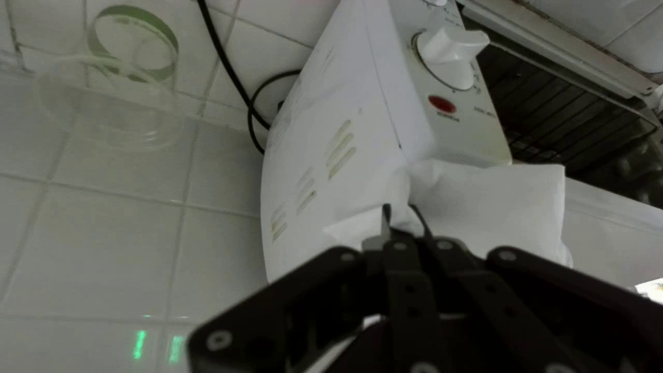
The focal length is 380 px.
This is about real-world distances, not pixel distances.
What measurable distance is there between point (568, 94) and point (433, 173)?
0.274 m

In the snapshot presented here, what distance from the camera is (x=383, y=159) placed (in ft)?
0.644

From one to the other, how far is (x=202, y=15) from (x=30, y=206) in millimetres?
215

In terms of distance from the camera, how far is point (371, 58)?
0.221 meters

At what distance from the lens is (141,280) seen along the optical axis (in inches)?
12.72

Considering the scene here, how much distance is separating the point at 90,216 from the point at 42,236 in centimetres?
3.7

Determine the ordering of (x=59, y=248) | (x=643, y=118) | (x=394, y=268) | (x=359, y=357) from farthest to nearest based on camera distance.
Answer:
(x=643, y=118) → (x=59, y=248) → (x=394, y=268) → (x=359, y=357)

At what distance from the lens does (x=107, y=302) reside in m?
0.304

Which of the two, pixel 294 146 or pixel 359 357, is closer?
pixel 359 357

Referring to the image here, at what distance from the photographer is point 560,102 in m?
0.367

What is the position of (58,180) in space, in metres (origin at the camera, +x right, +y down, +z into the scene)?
(-0.242, -0.006, 0.336)

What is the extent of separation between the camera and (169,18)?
33.0 cm

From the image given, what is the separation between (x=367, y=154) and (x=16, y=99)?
357 mm

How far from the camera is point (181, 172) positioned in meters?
0.391

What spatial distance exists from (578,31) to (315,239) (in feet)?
1.049

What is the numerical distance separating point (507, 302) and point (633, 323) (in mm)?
31

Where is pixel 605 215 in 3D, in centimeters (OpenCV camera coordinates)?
(16.9, 1.8, 23.5)

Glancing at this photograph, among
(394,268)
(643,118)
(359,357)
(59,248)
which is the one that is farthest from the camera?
(643,118)

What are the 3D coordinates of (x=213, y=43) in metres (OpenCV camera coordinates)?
(-0.111, -0.133, 0.352)

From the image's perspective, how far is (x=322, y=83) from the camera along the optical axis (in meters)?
0.293

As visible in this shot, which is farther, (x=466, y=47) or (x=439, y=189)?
(x=466, y=47)

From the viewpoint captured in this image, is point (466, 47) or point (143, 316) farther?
point (143, 316)

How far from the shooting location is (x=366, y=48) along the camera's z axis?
0.750 feet
